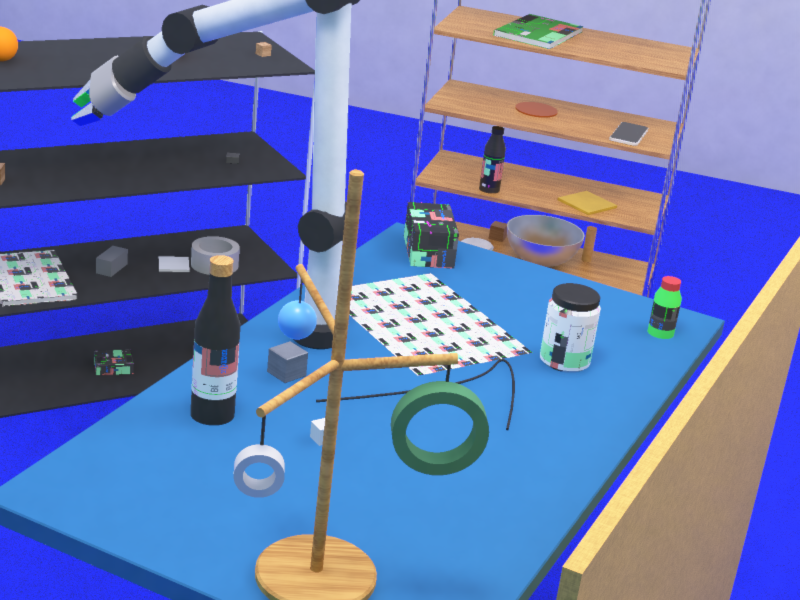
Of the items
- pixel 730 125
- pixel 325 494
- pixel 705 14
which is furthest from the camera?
pixel 730 125

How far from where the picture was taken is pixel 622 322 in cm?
236.1

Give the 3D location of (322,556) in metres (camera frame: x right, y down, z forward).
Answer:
(-0.088, 0.292, 1.644)

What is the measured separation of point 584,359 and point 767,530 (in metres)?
1.061

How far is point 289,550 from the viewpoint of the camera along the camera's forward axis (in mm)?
1683

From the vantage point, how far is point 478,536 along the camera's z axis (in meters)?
1.774

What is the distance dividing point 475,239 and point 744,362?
176.8cm

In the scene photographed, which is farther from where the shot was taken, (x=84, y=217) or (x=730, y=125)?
(x=730, y=125)

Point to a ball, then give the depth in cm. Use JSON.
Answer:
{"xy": [297, 320], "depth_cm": 157.7}

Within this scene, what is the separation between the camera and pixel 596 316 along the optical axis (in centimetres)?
215.3

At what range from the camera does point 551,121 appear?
3.460 m

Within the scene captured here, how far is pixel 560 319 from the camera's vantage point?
2.147m

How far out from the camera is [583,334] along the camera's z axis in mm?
2152

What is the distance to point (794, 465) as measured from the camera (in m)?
3.281

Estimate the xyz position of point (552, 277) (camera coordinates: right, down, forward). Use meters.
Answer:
(0.263, -0.039, 2.492)

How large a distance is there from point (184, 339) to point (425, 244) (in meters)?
1.198

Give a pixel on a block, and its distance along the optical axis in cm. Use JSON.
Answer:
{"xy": [287, 362], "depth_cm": 204.6}

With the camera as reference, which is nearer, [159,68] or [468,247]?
[159,68]

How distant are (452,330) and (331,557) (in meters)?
0.660
